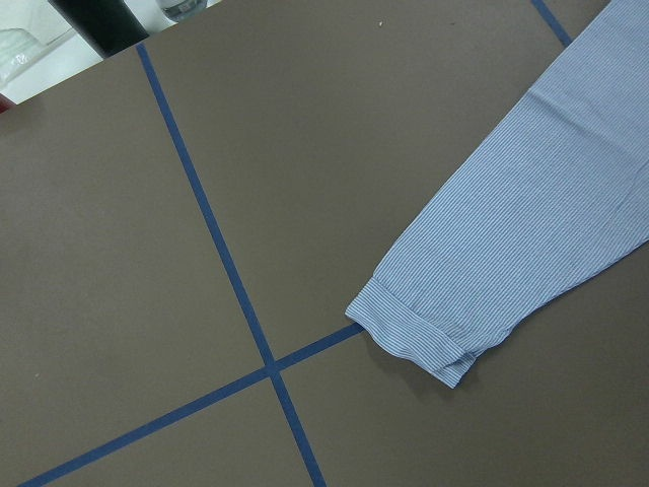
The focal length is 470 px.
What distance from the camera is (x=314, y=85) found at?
498mm

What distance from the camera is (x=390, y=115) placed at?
1.572 feet

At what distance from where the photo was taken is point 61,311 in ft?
1.561

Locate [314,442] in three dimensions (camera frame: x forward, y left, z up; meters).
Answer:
(0.416, 0.009, -0.174)

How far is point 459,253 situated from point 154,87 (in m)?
0.373

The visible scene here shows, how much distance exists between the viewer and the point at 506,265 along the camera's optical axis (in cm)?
43.0

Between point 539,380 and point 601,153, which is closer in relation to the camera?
point 539,380

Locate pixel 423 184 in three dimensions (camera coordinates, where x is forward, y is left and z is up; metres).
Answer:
(0.459, -0.096, 0.060)

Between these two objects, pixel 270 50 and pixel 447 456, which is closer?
pixel 447 456

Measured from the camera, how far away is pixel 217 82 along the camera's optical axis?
0.514 m

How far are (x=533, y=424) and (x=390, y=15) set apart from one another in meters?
0.426

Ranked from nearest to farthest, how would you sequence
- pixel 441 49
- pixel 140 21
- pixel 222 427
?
pixel 222 427
pixel 441 49
pixel 140 21

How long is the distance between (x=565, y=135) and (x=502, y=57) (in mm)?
103

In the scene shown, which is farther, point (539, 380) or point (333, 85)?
point (333, 85)

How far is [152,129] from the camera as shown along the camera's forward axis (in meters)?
0.512

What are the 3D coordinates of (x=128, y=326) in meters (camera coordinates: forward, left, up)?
(0.464, 0.193, -0.079)

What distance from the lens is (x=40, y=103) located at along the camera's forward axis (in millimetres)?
539

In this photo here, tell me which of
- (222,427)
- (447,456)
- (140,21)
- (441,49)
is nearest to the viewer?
(447,456)

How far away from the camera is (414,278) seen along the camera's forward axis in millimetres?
436

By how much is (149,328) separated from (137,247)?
85 millimetres

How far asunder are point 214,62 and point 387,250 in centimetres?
28.5

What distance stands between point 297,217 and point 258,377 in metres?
0.157

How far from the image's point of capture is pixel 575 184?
0.439 metres
